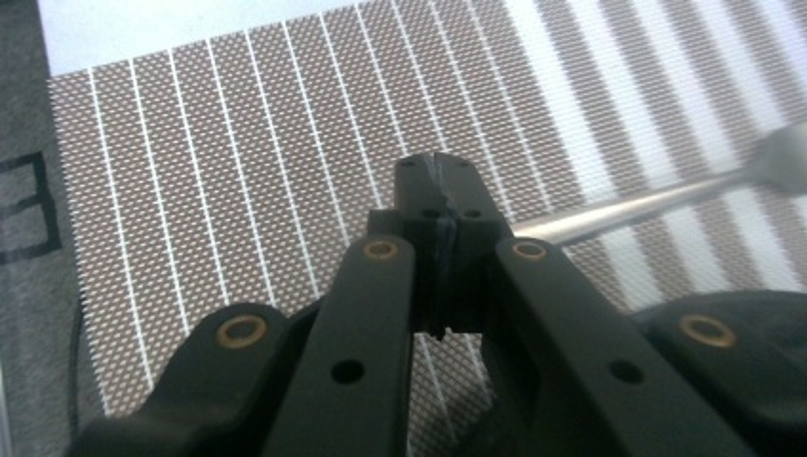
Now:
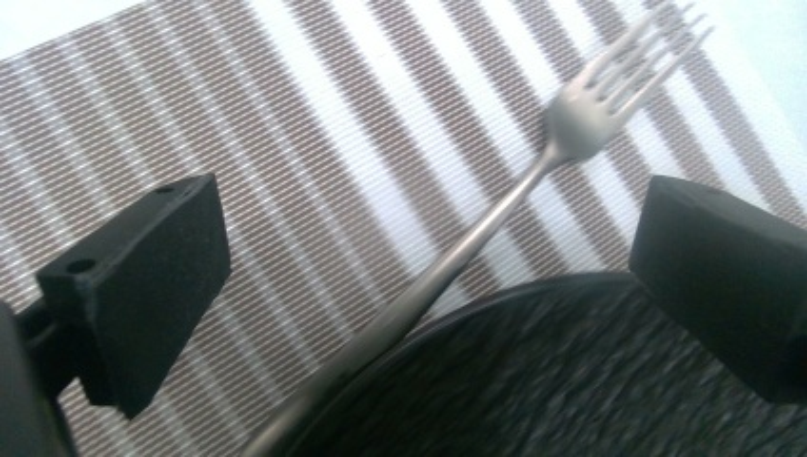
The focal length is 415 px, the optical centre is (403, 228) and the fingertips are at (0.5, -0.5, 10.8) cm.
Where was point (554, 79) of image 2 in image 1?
[777, 116]
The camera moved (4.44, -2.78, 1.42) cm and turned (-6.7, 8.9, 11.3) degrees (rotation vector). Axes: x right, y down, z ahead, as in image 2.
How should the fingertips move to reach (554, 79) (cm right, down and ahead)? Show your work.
In image 1: (777, 116)
Lens distortion: small
Corrected for the turn = (777, 116) rotated by (6.7, -8.9, -11.3) degrees = (657, 17)
Parallax in x = 657 - 554 = 103 px
Pixels from centre = 657 - 403 = 254 px
Depth = (focal length * move right - pixels from centre * move ahead) / parallax = (415 * 4.44 - 254 * 1.42) / 103 = (1842.6 - 360.68) / 103 = 1481.92 / 103 = 14.4 cm
Right of the camera = (x - centre x) * depth / focal length = (554 - 403) * 14.4 / 415 = 5.2 cm
Down from the camera = (y - centre y) * depth / focal length = (79 - 228) * 14.4 / 415 = -5.2 cm
Offset = (right, down, depth) - fingertips = (5.2, -5.2, 14.4) - (0.5, -0.5, 10.8) = (4.7, -4.7, 3.6) cm
Would the fingertips close on that exact spot? no
